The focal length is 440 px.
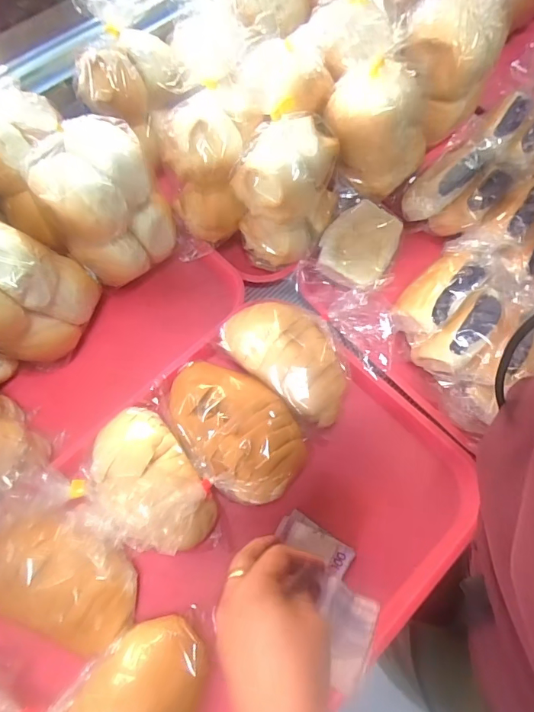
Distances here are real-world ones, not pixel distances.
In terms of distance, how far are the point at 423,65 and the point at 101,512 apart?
554mm

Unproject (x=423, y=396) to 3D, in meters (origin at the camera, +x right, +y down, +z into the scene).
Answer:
(0.152, 0.039, 0.433)

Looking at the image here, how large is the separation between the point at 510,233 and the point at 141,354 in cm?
41.6

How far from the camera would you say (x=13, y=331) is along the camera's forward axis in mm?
404

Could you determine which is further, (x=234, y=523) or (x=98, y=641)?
(x=234, y=523)

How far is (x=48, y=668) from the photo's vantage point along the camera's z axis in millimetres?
353

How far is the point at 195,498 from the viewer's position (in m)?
0.355

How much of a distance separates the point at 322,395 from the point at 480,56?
401 millimetres

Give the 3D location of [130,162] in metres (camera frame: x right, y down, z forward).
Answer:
(-0.126, -0.177, 0.406)

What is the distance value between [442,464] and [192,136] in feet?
1.270

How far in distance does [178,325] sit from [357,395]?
0.221 m

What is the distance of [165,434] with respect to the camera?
39.1 cm

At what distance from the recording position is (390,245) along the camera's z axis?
0.488m

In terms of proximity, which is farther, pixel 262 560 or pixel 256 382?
pixel 256 382

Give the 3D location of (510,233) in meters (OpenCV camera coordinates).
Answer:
(0.248, -0.124, 0.450)

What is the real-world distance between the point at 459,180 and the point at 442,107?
11.6 cm

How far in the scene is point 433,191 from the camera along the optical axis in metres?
0.468

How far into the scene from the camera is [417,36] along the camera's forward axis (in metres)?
0.466

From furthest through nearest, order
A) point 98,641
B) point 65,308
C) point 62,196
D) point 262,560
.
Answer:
point 65,308 → point 62,196 → point 98,641 → point 262,560

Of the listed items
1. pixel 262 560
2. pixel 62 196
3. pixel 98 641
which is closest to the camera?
pixel 262 560

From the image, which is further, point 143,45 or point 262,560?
point 143,45

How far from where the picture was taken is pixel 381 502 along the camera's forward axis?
0.408 metres

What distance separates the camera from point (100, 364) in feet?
1.623
